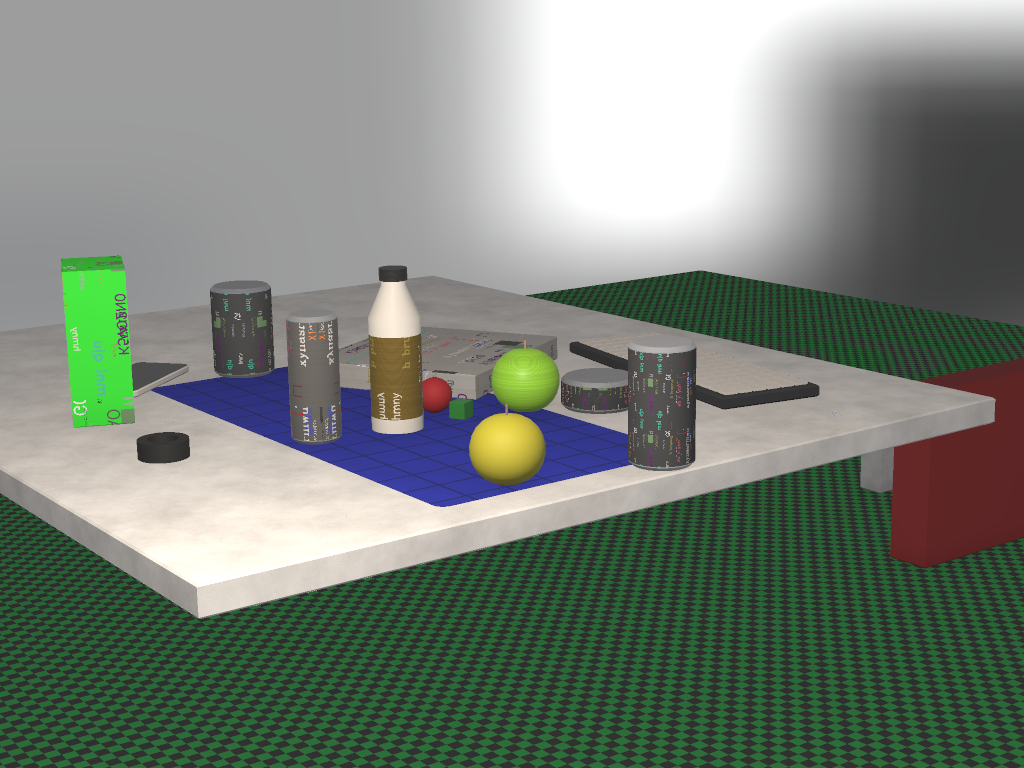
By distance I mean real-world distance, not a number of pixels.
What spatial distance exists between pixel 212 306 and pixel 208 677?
1.43 metres

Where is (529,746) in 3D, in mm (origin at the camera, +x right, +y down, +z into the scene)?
(31, 641, 2964)

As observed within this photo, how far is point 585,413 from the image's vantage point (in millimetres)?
1850

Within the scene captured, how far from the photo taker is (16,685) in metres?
3.26

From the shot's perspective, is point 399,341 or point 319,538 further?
point 399,341

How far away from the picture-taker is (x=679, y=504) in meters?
4.36

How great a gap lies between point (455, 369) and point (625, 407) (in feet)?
0.71

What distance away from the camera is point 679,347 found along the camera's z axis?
159.5cm

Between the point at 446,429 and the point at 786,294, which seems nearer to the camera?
the point at 446,429

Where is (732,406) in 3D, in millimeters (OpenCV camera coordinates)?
(245, 25, 1859)

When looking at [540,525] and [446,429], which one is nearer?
[540,525]

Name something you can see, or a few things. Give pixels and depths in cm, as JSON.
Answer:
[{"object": "can", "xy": [314, 376], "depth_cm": 171.6}]

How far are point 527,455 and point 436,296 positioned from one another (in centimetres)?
106.8

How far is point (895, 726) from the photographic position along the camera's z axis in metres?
3.02

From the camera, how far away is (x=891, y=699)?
3137 mm

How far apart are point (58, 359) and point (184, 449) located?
560 mm

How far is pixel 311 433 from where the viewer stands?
68.10 inches

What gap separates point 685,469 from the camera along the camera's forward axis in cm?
162.5
